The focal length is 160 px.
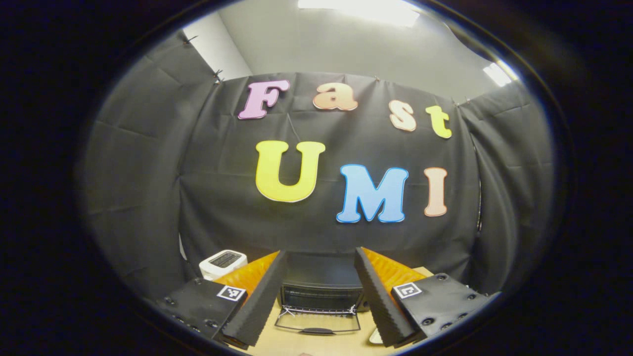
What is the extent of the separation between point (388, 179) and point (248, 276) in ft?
2.594

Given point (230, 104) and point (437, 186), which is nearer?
point (437, 186)

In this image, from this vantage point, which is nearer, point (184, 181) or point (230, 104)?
point (184, 181)

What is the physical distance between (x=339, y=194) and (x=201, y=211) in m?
0.777

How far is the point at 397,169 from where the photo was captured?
0.755 metres

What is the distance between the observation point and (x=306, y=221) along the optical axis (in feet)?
2.410

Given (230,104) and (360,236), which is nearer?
(360,236)

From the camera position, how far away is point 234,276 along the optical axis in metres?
0.085

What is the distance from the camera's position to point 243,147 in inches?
30.82

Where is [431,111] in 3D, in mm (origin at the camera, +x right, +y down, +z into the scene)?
(801, -532, 776)

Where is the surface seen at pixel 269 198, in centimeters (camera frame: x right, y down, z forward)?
(-22.5, 10.4, 74.2)

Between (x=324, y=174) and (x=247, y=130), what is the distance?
51.7cm

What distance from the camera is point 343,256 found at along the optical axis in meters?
0.711

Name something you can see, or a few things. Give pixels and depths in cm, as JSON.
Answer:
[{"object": "black electric oven", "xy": [321, 281], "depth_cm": 41.6}, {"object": "white appliance", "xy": [223, 262], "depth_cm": 47.9}]

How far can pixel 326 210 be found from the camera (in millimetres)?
741

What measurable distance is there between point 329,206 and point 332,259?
0.283 metres

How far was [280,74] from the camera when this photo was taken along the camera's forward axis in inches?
33.38

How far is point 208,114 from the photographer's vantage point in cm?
79.5
